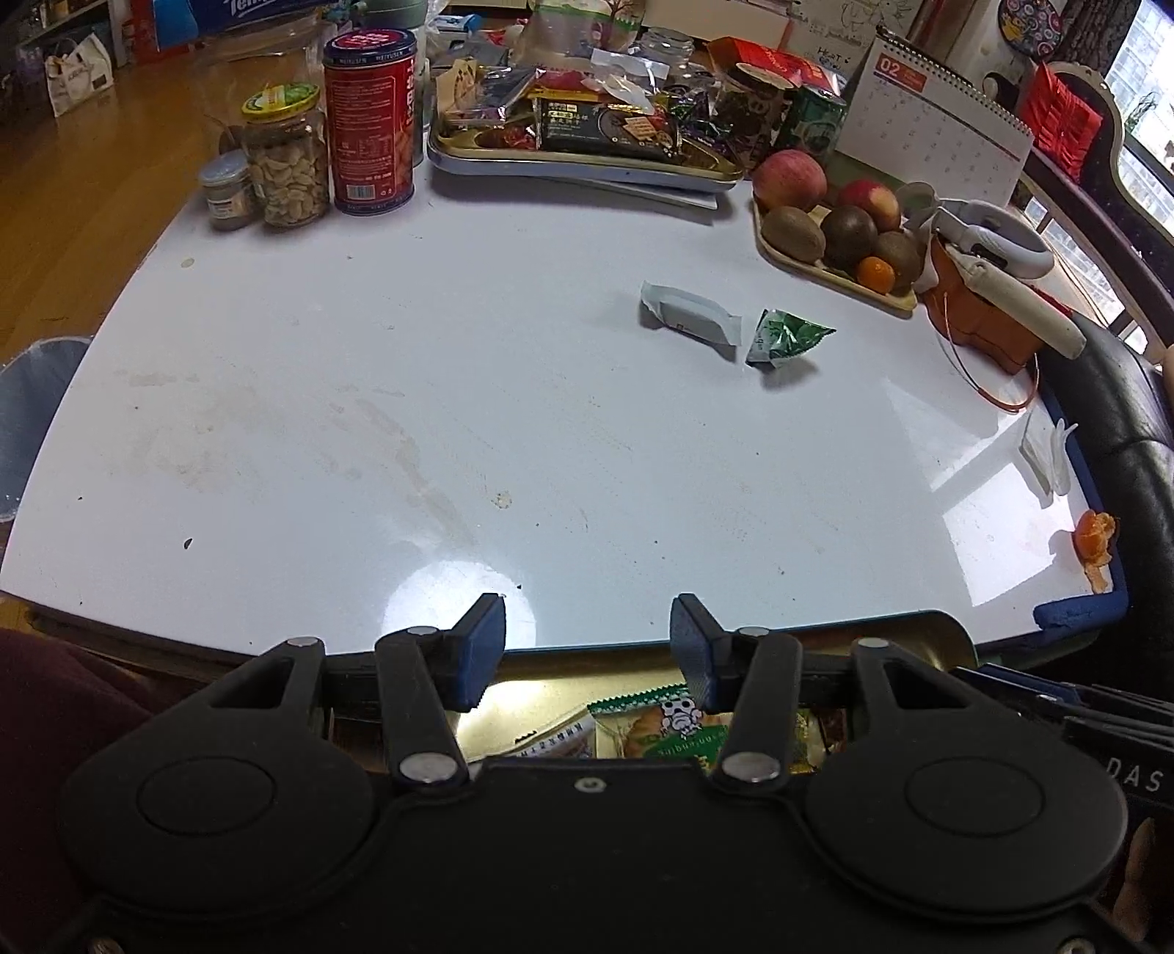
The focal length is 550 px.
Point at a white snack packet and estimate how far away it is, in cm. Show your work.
Location: (689, 318)
Endpoints: (641, 290), (741, 338)
Size in pixels = √((741 − 641)² + (338 − 290)²) = 111 px
Real size ≈ 8.3 cm
Depth = focal length × real size / size in pixels = 550 × 8.3 / 111 = 41.1 cm
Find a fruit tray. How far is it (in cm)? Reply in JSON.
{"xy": [838, 280], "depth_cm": 46.8}
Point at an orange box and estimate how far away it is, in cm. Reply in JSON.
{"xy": [982, 323], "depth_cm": 46.3}
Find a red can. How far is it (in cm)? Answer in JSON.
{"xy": [370, 123], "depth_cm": 33.3}
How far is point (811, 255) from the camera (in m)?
0.451
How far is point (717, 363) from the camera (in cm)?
38.8
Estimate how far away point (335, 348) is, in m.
0.333
